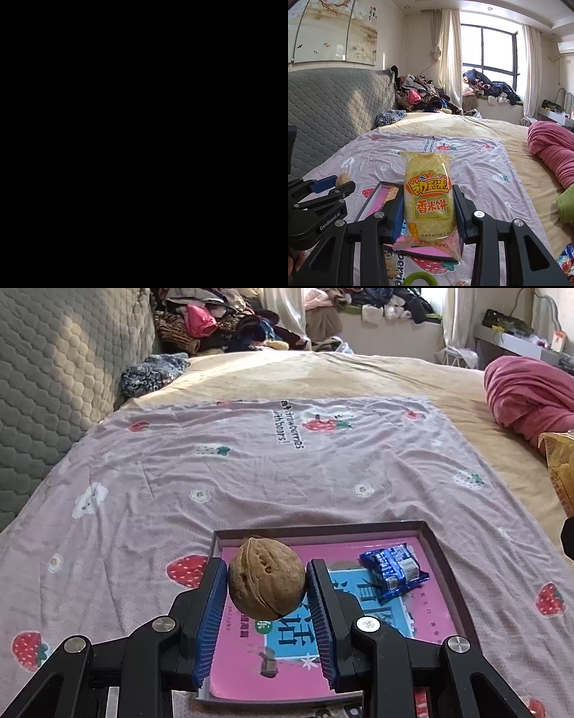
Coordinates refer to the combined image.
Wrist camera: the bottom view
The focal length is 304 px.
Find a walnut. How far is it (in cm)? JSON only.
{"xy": [268, 578], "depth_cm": 11.0}
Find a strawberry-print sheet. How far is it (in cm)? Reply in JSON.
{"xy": [225, 472], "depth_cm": 55.0}
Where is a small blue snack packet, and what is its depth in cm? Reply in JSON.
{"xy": [394, 570], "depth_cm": 34.3}
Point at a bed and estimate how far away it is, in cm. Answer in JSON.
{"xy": [469, 387], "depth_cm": 105.2}
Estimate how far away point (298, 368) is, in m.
1.18
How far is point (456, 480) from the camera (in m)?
0.52
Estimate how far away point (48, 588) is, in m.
0.34
